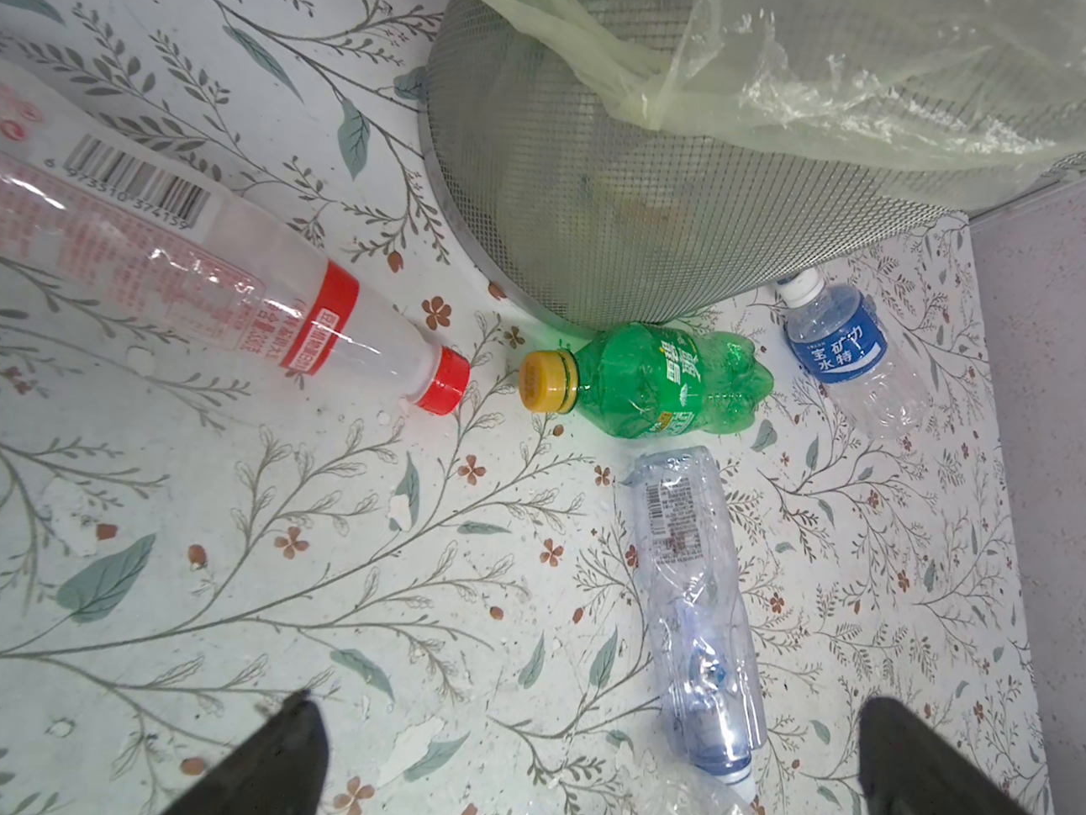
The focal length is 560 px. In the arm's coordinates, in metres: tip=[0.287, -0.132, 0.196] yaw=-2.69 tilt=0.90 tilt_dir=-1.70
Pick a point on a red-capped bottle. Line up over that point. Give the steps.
Red-capped bottle: pixel (128, 249)
Going straight down, the gripper lands at: (359, 628)
Error right in the picture ≈ -0.093 m
Error up in the picture ≈ 0.116 m
Picture right, in the arm's axes = (cos(yaw), sin(yaw)) = (cos(-2.69), sin(-2.69)) = (-0.900, -0.436)
Picture up, in the arm's axes = (-sin(yaw), cos(yaw)) = (0.436, -0.900)
Move = error right × picture right + error up × picture up = -0.093 × (-0.900, -0.436) + 0.116 × (0.436, -0.900) = (0.134, -0.064) m
New position = tip + move = (0.287, -0.132) + (0.134, -0.064) = (0.421, -0.196) m
Length of the move = √(0.134² + (-0.064)²) = 0.148 m
Lined up already (within 0.02 m)? 0.148 ≥ 0.02, so no
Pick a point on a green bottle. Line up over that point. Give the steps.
Green bottle: pixel (663, 383)
Going straight down, the gripper lands at: (359, 628)
Error right in the picture ≈ 0.129 m
Error up in the picture ≈ 0.112 m
Picture right, in the arm's axes = (cos(yaw), sin(yaw)) = (cos(-2.69), sin(-2.69)) = (-0.900, -0.436)
Picture up, in the arm's axes = (-sin(yaw), cos(yaw)) = (0.436, -0.900)
Move = error right × picture right + error up × picture up = 0.129 × (-0.900, -0.436) + 0.112 × (0.436, -0.900) = (-0.067, -0.157) m
New position = tip + move = (0.287, -0.132) + (-0.067, -0.157) = (0.220, -0.289) m
Length of the move = √((-0.067)² + (-0.157)²) = 0.171 m
Lined up already (within 0.02 m)? 0.171 ≥ 0.02, so no
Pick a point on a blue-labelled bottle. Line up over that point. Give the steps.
Blue-labelled bottle: pixel (843, 347)
Going straight down, the gripper lands at: (359, 628)
Error right in the picture ≈ 0.322 m
Error up in the picture ≈ 0.174 m
Picture right, in the arm's axes = (cos(yaw), sin(yaw)) = (cos(-2.69), sin(-2.69)) = (-0.900, -0.436)
Picture up, in the arm's axes = (-sin(yaw), cos(yaw)) = (0.436, -0.900)
Move = error right × picture right + error up × picture up = 0.322 × (-0.900, -0.436) + 0.174 × (0.436, -0.900) = (-0.214, -0.297) m
New position = tip + move = (0.287, -0.132) + (-0.214, -0.297) = (0.073, -0.429) m
Length of the move = √((-0.214)² + (-0.297)²) = 0.366 m
Lined up already (within 0.02 m)? 0.366 ≥ 0.02, so no
